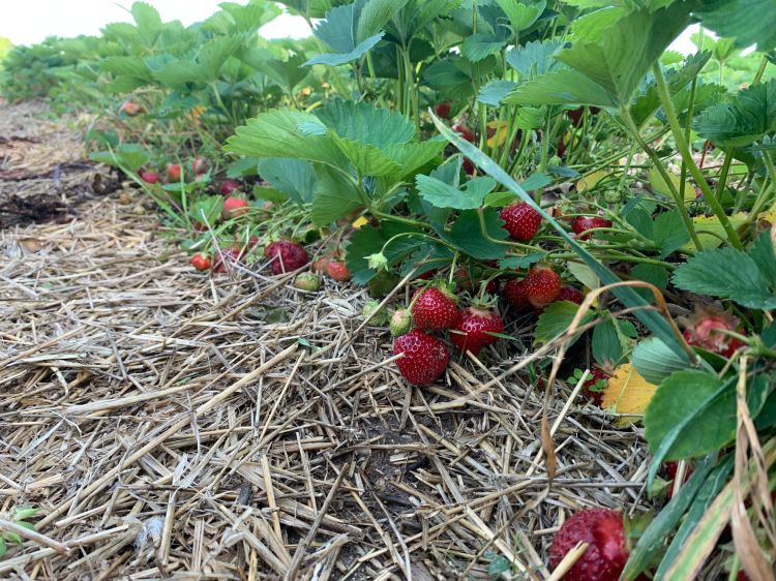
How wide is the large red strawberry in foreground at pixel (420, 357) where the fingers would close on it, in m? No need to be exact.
0.03 meters.
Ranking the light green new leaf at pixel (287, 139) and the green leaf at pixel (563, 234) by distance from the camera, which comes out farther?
The light green new leaf.
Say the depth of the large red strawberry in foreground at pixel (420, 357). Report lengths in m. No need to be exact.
0.50 meters.
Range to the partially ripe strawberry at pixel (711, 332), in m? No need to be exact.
0.39 meters.
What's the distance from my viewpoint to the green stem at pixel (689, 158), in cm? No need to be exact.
44 centimeters.
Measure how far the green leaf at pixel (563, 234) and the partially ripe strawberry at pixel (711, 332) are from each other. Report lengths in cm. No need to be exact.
9 centimeters.
